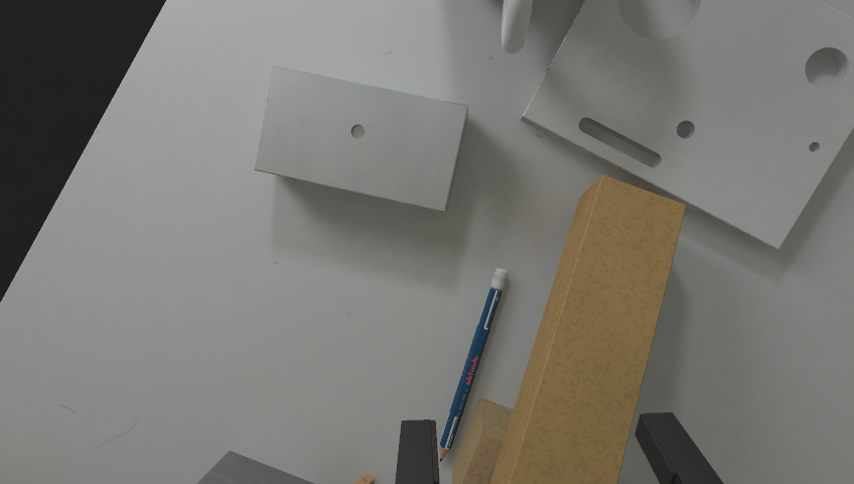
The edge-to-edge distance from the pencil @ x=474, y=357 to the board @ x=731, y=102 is 74 mm.
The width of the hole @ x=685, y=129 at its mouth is 9 mm.
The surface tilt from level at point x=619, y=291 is 20°.
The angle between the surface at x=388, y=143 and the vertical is 90°.
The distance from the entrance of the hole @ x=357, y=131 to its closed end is 3 mm.
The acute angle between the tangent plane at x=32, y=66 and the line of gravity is 0°.
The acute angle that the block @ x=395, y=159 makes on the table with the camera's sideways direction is 12°.
